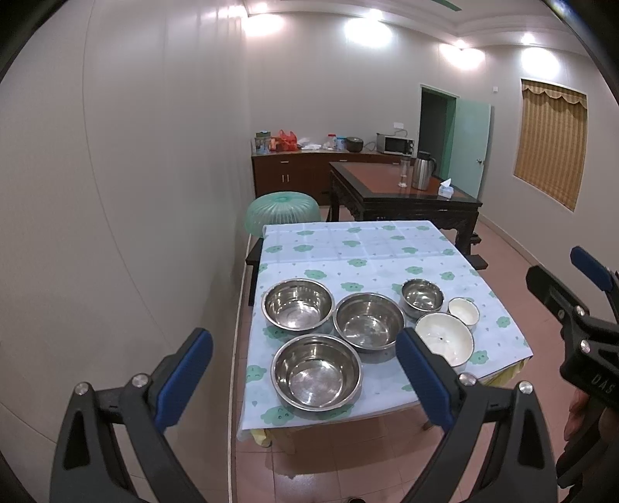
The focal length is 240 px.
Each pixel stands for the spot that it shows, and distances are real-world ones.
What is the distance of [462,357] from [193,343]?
0.58m

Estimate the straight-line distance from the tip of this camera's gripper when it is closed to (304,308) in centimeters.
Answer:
51.0

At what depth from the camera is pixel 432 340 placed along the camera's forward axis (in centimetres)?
51.9

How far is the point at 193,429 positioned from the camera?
0.57 meters

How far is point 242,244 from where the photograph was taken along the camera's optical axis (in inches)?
74.28

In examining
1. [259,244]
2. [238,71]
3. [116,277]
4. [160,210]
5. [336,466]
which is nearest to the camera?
[116,277]

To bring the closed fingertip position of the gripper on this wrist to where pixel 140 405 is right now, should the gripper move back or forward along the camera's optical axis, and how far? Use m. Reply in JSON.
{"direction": "back", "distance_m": 0.074}

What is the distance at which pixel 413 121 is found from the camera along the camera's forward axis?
2.98 meters

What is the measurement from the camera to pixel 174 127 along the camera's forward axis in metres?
0.62

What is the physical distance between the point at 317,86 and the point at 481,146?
2689 mm

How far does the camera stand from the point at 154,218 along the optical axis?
54.9 centimetres

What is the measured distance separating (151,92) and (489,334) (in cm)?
118.5

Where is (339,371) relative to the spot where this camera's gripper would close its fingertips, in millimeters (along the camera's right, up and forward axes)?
(79, -198, 341)

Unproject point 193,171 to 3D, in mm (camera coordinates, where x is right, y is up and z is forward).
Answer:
(-449, 382, 846)

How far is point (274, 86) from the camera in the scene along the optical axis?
2.57 meters

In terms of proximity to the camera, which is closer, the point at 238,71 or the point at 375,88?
the point at 238,71

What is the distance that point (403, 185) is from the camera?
1474 millimetres

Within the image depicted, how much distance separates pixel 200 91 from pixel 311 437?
1.75m

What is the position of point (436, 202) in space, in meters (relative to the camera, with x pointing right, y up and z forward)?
(0.852, 0.390, 1.299)

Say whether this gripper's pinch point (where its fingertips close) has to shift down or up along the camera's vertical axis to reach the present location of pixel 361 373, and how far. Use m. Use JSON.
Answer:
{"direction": "down", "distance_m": 0.176}

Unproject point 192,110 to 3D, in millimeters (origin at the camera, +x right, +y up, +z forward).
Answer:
(-463, 644, 755)

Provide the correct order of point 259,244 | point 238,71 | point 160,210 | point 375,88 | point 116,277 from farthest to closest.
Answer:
point 375,88
point 238,71
point 259,244
point 160,210
point 116,277

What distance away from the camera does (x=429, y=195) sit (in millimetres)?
1330

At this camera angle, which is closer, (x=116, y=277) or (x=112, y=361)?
(x=112, y=361)

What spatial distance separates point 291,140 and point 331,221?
142.7cm

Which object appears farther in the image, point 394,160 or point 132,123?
point 394,160

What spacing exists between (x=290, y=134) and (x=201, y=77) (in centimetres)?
231.9
